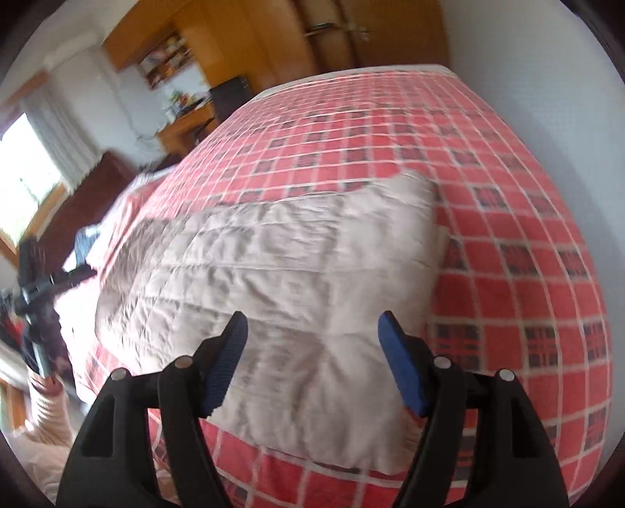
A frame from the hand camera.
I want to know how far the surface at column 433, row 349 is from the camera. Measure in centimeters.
17.8
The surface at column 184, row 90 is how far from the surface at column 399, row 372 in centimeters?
376.8
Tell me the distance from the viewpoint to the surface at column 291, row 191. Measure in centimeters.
37.7
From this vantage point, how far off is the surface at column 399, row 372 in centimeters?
8.2
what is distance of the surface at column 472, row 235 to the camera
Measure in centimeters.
23.0
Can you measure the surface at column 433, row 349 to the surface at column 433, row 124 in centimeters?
43.8
